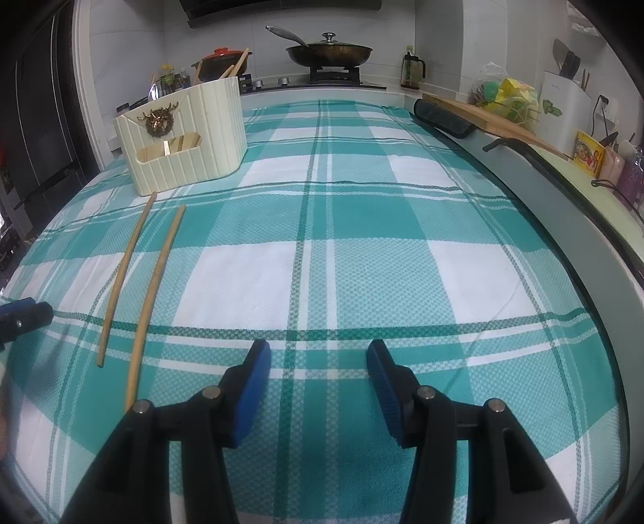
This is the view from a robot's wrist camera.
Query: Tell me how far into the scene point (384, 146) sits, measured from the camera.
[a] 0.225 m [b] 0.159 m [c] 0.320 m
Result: [c] 0.320 m
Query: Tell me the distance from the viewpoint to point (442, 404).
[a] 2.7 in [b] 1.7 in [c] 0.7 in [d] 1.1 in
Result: [a] 2.7 in
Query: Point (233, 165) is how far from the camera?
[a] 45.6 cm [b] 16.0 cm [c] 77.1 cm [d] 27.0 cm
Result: [d] 27.0 cm
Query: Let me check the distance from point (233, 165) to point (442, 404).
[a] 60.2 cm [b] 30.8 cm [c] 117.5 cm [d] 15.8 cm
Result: [b] 30.8 cm
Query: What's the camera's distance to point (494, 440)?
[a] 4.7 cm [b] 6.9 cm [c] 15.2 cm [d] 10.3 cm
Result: [a] 4.7 cm
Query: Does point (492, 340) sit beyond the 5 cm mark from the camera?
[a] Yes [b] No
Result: [a] Yes
